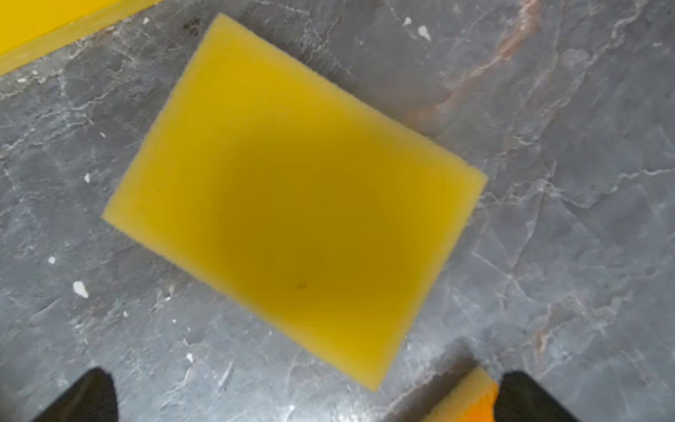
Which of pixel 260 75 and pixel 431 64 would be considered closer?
pixel 260 75

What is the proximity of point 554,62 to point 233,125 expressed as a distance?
124 millimetres

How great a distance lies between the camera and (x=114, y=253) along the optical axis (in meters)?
0.160

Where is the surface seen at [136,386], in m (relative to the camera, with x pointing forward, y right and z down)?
(0.165, -0.074, 0.058)

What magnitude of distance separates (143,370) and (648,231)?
19.3 cm

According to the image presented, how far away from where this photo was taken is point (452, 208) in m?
0.139

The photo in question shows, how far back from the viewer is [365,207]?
0.458ft

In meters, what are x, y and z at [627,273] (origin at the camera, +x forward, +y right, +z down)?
(0.172, 0.107, 0.020)

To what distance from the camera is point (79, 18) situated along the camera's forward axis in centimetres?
14.2

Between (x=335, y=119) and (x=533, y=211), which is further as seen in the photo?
(x=533, y=211)

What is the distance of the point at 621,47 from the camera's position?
0.166 m

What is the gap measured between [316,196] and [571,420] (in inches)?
3.23

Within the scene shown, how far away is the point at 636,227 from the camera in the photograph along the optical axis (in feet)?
0.562

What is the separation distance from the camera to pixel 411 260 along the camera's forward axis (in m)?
0.141

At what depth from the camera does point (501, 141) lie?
0.544ft

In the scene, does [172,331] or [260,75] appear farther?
[172,331]

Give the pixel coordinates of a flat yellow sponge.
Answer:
(292, 204)

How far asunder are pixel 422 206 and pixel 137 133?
0.106 metres
